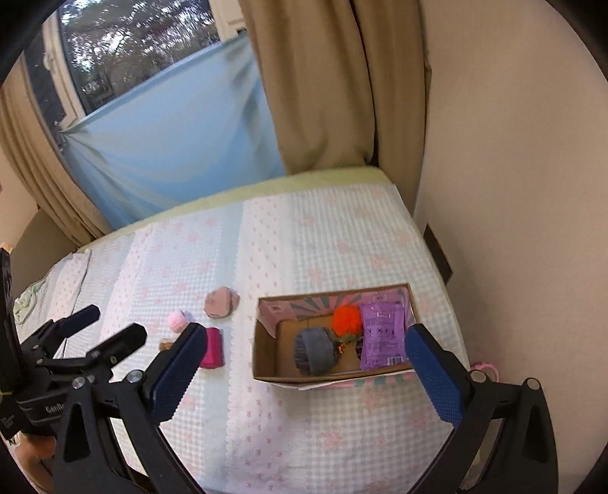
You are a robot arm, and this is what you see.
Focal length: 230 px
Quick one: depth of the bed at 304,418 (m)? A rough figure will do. 0.38 metres.
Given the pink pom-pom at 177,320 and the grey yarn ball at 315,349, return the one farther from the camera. The pink pom-pom.
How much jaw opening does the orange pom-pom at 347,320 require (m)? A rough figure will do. 0.06 metres.
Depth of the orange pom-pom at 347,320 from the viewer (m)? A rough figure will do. 0.44 metres.
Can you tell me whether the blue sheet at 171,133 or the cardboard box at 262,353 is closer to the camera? The cardboard box.
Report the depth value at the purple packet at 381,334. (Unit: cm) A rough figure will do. 42 centimetres.
